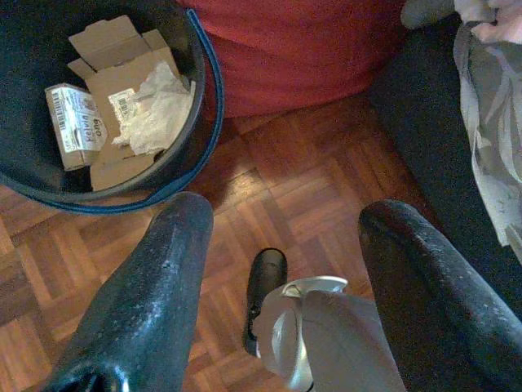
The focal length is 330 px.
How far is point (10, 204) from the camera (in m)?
0.645
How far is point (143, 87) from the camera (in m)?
0.511
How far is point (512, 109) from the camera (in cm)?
36.4
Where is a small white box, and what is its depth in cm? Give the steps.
Location: (76, 124)
Endpoints: (68, 84), (89, 165)
Span in the image = sqrt((89 - 68)**2 + (165 - 84)**2) = 84 px
True span ~ 12.5 cm
Distance from the camera = focal length * true span / span in the image = 330 * 12.5 / 84 = 49.1 cm
